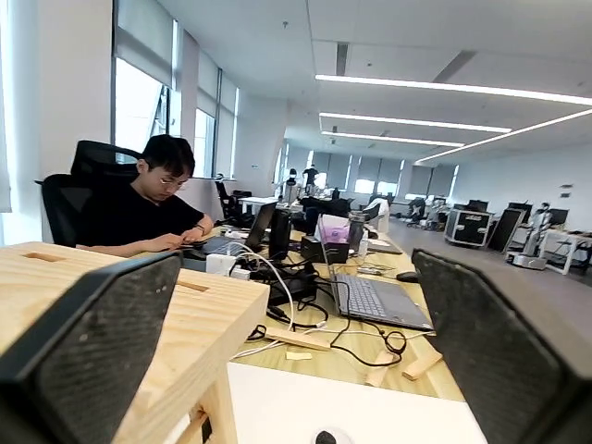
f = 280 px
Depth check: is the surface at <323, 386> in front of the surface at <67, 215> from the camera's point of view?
Yes.
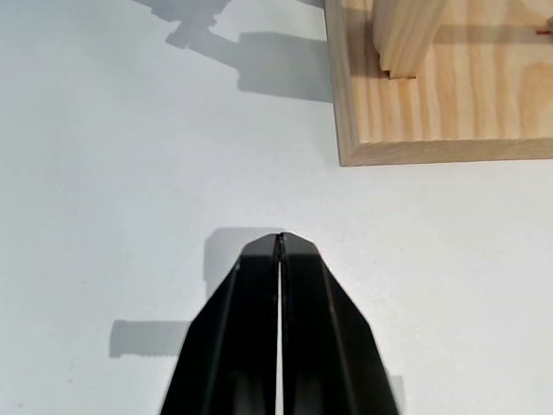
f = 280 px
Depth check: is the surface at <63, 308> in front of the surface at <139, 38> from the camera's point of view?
Yes.
